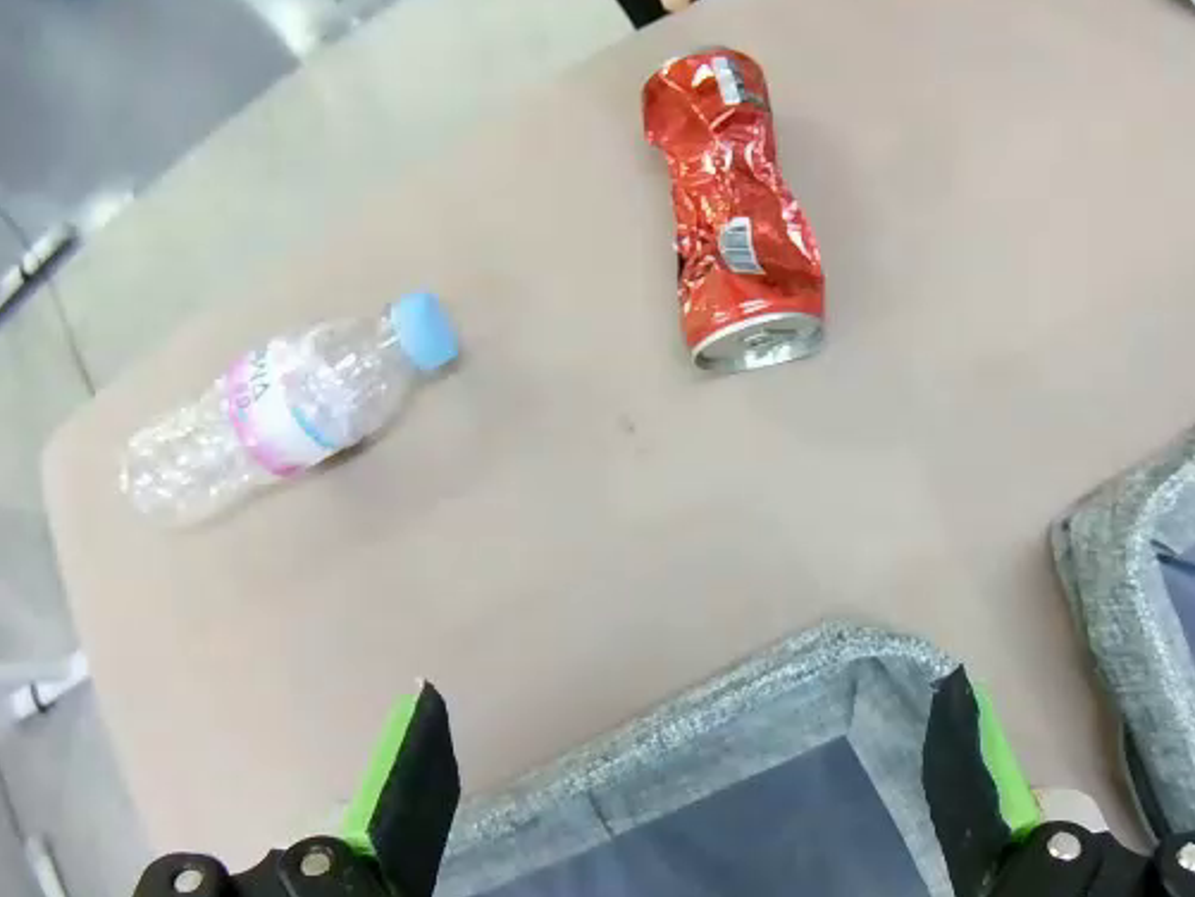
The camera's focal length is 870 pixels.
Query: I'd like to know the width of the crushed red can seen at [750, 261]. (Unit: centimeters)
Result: 4.7cm.
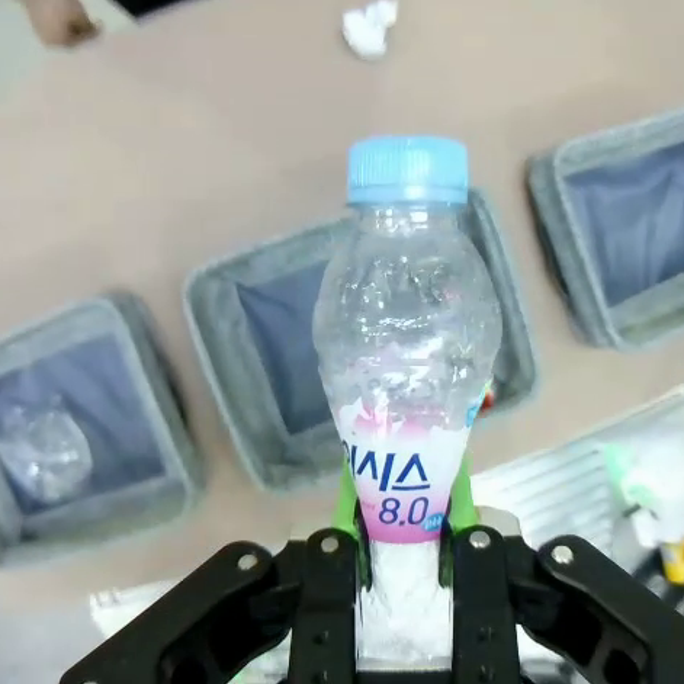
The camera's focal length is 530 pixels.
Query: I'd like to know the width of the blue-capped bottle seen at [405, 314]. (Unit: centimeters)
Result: 4.1cm.
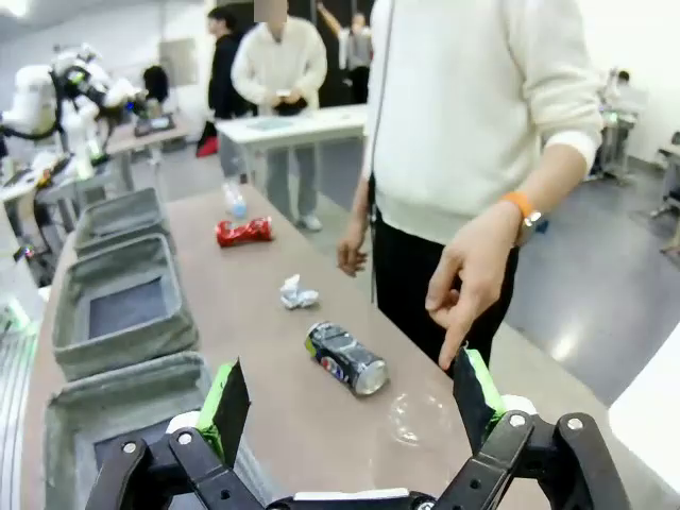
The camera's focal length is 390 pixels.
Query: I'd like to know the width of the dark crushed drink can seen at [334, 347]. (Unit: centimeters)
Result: 5.4cm.
